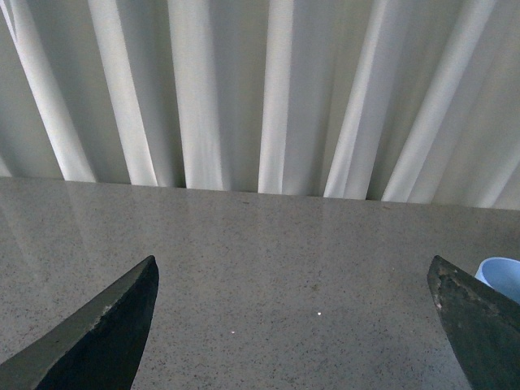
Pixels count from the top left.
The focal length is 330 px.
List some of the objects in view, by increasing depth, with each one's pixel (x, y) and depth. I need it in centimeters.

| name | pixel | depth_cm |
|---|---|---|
| light blue cup | [502, 275] | 37.0 |
| white curtain | [409, 101] | 57.0 |

